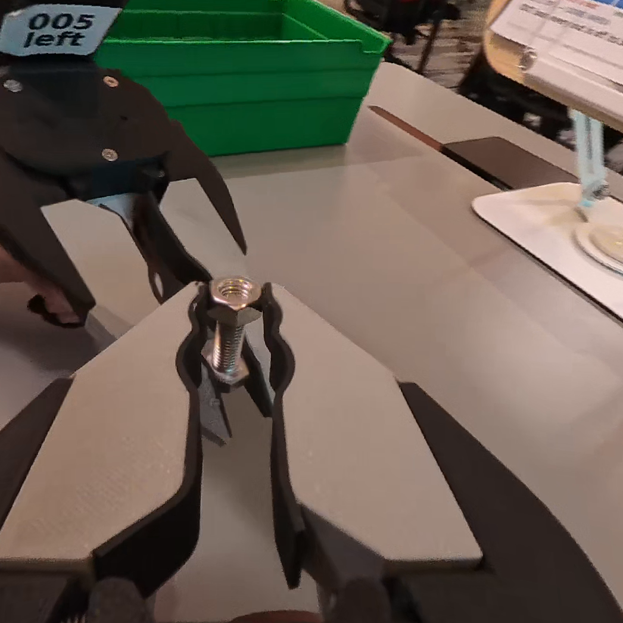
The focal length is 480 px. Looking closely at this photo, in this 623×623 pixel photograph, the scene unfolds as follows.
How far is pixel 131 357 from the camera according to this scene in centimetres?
9.5

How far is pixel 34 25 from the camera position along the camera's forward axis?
0.511 ft

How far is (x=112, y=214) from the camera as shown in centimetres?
16.6

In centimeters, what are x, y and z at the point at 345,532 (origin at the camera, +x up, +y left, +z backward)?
(-3.1, -0.3, -6.7)

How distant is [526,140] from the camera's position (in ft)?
2.122

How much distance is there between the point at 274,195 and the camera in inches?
16.92

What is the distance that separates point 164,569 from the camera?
68mm

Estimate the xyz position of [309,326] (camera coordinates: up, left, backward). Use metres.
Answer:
(-0.004, 0.003, -0.113)

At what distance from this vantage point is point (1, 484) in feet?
0.212

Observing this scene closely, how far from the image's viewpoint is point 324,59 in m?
0.446

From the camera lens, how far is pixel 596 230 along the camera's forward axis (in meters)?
0.465

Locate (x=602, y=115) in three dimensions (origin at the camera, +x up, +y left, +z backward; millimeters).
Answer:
(128, -185, -365)
